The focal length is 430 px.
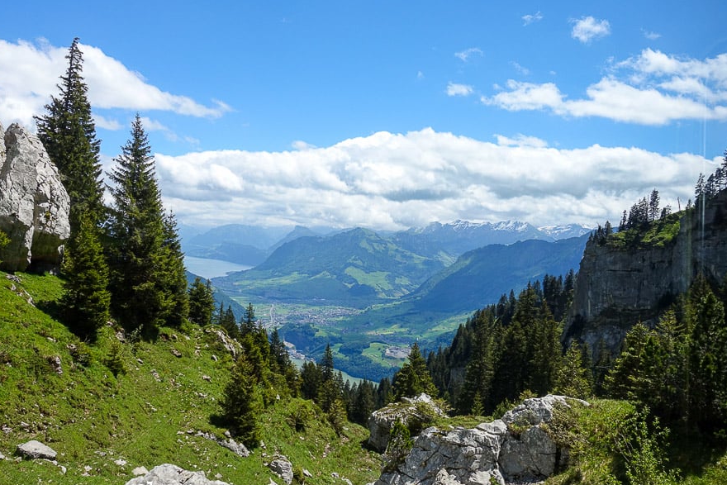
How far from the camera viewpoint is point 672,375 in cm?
1657

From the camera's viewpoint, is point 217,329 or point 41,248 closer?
point 41,248

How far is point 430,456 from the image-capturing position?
21735mm

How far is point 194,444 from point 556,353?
5177 cm

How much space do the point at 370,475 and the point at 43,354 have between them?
28963mm

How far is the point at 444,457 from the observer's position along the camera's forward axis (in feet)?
69.2

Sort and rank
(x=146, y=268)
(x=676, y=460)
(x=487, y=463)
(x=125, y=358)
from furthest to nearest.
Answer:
(x=146, y=268)
(x=125, y=358)
(x=487, y=463)
(x=676, y=460)

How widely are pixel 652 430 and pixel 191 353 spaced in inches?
1308

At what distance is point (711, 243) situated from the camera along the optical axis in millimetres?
7256

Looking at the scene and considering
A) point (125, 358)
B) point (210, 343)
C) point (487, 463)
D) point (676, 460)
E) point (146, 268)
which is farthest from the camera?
point (210, 343)

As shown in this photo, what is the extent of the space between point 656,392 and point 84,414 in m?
26.3

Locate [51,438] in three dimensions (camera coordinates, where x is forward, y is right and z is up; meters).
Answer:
(18.36, -13.44, -8.41)

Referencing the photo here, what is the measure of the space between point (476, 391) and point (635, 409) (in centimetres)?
5636

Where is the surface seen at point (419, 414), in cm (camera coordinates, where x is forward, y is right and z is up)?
(3295, 415, -1295)

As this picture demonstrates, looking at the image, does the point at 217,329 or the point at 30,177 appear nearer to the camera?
the point at 30,177

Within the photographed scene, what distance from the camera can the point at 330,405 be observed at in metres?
75.2

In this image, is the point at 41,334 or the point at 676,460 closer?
the point at 676,460

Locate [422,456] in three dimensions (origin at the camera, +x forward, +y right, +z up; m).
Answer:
(21.99, 2.93, -10.74)

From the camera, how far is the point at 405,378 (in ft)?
208

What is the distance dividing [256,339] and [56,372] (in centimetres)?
4350

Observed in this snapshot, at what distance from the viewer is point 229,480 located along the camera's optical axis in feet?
79.3

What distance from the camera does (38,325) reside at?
23.0 m

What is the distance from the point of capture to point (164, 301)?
35.4 meters
